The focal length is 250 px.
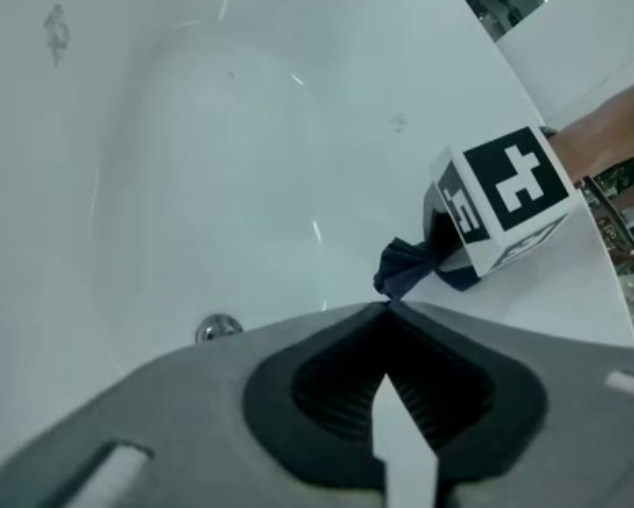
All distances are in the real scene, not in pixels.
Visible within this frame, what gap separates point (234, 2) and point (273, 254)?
0.625 m

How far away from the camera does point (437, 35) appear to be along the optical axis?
0.998 ft

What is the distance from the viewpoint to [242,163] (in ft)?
1.509

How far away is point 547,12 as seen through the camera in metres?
0.169

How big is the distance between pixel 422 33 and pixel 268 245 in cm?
50.3

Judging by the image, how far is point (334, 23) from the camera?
0.462 metres

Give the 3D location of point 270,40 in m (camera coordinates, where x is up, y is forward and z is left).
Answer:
(0.547, 0.521, 0.162)

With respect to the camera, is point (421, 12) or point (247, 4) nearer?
point (421, 12)

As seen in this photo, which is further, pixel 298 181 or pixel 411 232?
pixel 298 181

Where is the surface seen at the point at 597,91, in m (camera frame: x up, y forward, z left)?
(0.214, 0.159, -0.399)

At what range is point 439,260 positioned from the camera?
0.279m

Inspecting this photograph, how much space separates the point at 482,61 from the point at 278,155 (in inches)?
16.73

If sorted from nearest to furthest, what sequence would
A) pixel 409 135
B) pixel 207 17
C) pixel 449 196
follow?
pixel 449 196 < pixel 409 135 < pixel 207 17

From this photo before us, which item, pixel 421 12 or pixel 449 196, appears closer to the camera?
pixel 449 196

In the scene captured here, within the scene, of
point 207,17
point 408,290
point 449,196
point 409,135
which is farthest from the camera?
point 207,17

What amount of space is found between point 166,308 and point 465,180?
387mm

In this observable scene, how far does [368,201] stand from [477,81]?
0.919 feet

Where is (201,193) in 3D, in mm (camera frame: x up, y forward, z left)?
(93, 415, 198)

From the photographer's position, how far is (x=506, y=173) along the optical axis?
11.0 centimetres

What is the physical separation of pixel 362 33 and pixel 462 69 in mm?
302

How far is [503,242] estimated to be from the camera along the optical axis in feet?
0.366

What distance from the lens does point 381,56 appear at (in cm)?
40.1

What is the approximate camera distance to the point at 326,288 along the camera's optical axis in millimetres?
463
